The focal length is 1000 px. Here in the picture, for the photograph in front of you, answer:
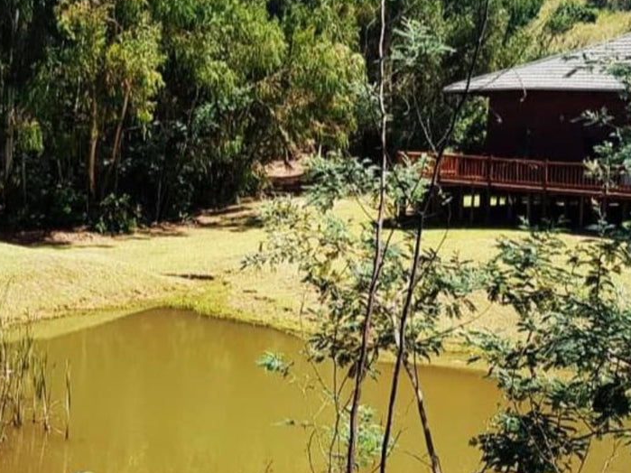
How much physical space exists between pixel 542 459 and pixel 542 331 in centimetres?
49

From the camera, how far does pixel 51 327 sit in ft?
51.0

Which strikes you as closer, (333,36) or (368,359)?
(368,359)

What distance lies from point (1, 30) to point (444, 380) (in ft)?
45.1

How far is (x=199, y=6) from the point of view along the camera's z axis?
21.5 metres

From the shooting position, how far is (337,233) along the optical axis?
161 inches

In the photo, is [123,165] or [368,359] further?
[123,165]

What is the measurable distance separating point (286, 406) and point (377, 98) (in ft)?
30.7

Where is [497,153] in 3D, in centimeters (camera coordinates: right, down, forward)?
(420, -190, 2289)

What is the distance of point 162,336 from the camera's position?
15334mm

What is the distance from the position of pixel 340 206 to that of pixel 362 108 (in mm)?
19614

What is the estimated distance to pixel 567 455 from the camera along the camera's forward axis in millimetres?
3910

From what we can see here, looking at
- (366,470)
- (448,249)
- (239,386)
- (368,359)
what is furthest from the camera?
(448,249)

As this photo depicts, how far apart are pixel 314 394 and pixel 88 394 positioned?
3059mm

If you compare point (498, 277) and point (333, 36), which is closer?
point (498, 277)

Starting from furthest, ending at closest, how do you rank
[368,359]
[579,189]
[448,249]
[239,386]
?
[579,189] → [448,249] → [239,386] → [368,359]

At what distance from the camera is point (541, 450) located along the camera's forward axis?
3.58 m

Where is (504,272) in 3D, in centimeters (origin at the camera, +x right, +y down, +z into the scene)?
(78, 15, 408)

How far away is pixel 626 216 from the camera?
18.4 meters

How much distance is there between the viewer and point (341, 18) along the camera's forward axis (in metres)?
25.8

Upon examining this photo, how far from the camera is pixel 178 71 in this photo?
2244 cm

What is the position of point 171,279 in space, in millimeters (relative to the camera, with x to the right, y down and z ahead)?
(-2597, 785, 18390)

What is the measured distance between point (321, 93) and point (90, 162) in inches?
214
